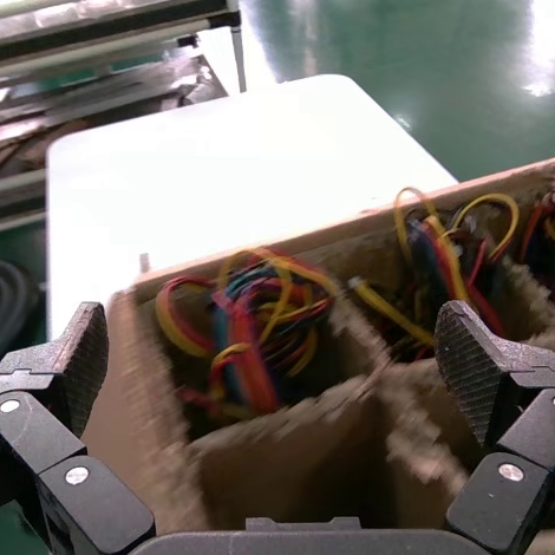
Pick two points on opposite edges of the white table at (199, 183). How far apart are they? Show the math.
Real size ≈ 58.1 cm
Edge pixels: (46, 242), (387, 112)
Apparent size = √((387 - 46)² + (242 - 112)²) = 365 px
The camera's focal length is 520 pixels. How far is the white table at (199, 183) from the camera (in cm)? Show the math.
Distance = focal length · real size / apparent size = 520 · 58.1 / 365 = 82.8 cm
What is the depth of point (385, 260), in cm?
29.6
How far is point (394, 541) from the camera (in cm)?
6.4
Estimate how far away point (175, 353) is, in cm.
25.4
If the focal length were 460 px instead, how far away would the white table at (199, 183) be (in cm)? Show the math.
Distance = focal length · real size / apparent size = 460 · 58.1 / 365 = 73.2 cm
